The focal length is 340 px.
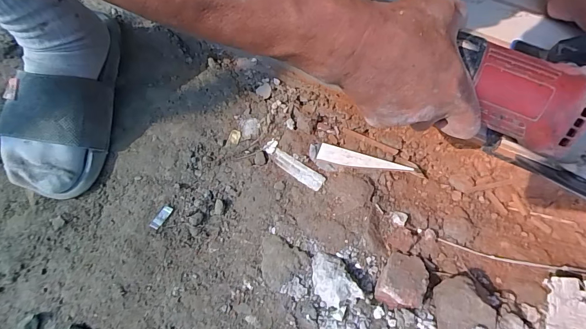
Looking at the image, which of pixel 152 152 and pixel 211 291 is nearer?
pixel 211 291

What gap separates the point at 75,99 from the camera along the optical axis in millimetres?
382

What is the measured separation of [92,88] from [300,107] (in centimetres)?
25.2

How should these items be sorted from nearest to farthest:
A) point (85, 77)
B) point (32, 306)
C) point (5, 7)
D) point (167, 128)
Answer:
1. point (5, 7)
2. point (32, 306)
3. point (85, 77)
4. point (167, 128)

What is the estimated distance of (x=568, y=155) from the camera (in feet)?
0.844

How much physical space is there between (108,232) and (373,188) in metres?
0.304

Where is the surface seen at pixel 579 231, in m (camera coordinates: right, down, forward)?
(0.333, 0.078, 0.399)

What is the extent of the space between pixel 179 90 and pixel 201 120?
0.179 feet

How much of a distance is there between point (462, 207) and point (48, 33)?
488mm

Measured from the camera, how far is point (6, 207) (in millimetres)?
389

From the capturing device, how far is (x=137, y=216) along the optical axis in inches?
15.36

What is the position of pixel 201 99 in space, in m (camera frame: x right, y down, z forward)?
(-0.124, -0.088, 0.464)

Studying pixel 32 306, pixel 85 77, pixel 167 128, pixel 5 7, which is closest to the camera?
pixel 5 7

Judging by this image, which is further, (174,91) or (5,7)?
(174,91)

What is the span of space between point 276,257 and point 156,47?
0.340 metres

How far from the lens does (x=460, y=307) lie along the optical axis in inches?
12.75

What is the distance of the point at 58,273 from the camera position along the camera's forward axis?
36.2 cm

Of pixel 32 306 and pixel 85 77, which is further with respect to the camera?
pixel 85 77

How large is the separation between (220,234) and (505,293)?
307 mm

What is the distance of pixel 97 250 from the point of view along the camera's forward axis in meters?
0.371

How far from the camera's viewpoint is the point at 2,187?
1.300 feet

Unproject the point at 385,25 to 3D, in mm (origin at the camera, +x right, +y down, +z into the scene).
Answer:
(58, -87, 214)

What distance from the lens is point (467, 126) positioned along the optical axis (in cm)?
25.7
